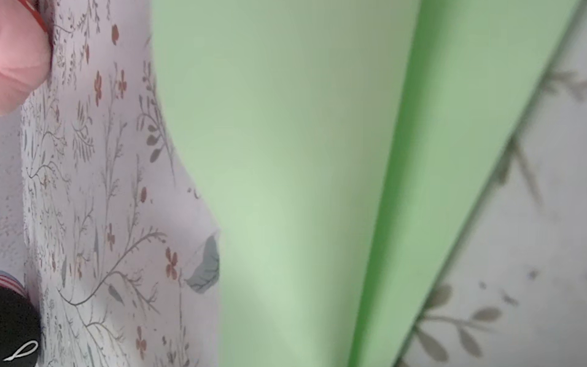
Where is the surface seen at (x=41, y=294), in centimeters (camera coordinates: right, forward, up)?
(-27.4, 43.4, -11.4)

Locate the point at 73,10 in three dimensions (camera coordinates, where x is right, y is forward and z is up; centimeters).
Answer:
(-14.6, 28.4, 10.5)

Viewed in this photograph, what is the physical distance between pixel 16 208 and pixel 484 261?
698mm

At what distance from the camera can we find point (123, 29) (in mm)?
200

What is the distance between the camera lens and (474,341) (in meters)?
0.063

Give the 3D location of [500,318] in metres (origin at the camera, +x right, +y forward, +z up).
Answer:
(0.031, 0.060, -0.019)

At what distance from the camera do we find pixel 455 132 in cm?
6.6

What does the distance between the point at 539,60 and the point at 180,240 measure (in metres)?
0.124

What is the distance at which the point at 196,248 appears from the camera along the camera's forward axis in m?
0.140

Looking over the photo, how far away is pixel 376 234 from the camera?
3.04 inches

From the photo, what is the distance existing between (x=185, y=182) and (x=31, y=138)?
408 millimetres

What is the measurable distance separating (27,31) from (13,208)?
1.246 feet

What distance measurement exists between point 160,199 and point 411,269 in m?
0.120

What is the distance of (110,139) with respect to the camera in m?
0.221

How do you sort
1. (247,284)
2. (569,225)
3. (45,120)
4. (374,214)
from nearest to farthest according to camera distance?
1. (569,225)
2. (374,214)
3. (247,284)
4. (45,120)

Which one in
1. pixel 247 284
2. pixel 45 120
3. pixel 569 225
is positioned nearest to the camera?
pixel 569 225

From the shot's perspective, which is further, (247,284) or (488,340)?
(247,284)

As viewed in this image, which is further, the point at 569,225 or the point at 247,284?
the point at 247,284

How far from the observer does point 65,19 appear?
30.2 centimetres

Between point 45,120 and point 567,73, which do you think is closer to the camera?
point 567,73

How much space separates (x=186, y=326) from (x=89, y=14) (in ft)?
0.633

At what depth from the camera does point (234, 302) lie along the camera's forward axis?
115mm

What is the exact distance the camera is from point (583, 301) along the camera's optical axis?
5.2 centimetres
